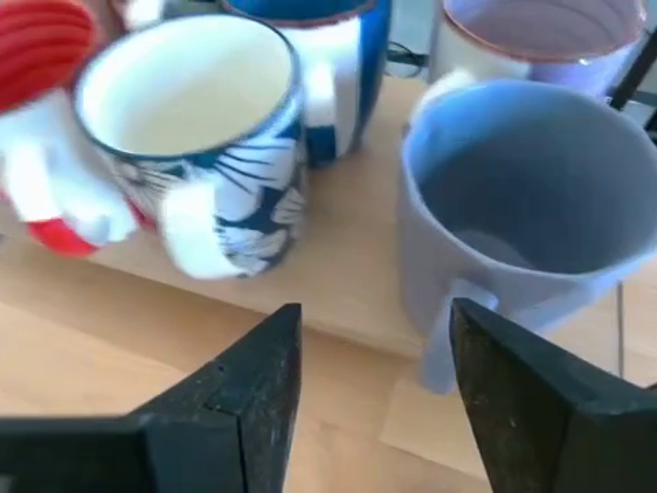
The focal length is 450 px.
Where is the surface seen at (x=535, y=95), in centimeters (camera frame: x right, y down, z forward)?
(7.9, -5.8, 16.8)

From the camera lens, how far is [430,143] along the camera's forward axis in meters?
0.175

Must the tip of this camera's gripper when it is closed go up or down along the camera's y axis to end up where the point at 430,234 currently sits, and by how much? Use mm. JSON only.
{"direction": "up", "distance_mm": 23}

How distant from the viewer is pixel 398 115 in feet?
0.998

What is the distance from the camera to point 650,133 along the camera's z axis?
1.068 ft

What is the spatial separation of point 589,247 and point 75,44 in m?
0.245

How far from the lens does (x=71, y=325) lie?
283 mm

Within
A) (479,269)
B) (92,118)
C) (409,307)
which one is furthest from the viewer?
(409,307)

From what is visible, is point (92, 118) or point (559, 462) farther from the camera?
point (92, 118)

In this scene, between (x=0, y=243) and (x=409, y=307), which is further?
(x=0, y=243)

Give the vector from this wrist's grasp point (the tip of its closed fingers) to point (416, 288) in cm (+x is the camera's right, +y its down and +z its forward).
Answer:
(2.3, -0.2, 7.1)

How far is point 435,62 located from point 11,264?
0.305m

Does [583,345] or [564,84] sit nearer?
[564,84]

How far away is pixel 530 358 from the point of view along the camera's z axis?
0.075m

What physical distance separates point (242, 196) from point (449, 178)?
9.2 cm

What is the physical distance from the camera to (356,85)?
0.226m

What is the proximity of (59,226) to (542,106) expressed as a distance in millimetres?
196

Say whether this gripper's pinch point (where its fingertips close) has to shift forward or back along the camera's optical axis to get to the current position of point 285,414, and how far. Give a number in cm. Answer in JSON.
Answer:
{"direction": "back", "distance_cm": 2.6}

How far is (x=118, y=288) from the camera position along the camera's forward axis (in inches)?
11.65

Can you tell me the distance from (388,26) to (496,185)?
0.308 ft

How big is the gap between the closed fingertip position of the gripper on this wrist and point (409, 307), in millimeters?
105

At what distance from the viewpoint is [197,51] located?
7.10 inches

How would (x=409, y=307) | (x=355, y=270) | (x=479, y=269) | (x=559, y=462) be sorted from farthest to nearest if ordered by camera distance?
1. (x=355, y=270)
2. (x=409, y=307)
3. (x=479, y=269)
4. (x=559, y=462)

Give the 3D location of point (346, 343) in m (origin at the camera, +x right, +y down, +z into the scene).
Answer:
(0.011, 0.058, 0.269)

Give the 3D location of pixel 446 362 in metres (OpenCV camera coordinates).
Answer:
(0.040, 0.039, 0.151)

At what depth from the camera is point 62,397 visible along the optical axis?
259 millimetres

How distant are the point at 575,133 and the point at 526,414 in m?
0.134
